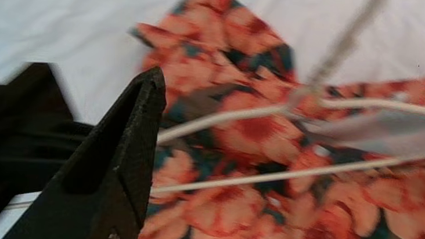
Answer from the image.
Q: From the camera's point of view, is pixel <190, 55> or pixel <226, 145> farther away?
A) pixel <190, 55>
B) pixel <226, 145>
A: A
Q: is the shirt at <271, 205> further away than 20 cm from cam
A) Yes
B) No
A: A
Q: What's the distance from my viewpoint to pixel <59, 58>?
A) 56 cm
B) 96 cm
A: A
